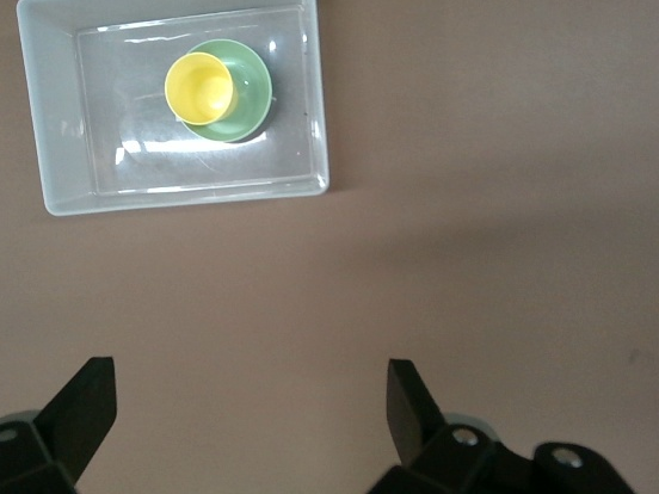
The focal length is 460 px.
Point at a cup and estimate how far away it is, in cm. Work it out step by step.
Location: (199, 86)
Edges: (183, 56), (215, 121)
Span in the image = √((215 − 183)² + (121 − 56)²) = 72 px
True span ≈ 7.7 cm
Distance = focal length × true span / span in the image = 460 × 7.7 / 72 = 49.2 cm
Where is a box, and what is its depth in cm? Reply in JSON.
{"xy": [51, 100], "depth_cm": 54.3}
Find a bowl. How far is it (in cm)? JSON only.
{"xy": [251, 100], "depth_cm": 54.1}
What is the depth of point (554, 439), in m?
0.615
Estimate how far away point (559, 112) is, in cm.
56.4
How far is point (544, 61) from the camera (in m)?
0.558
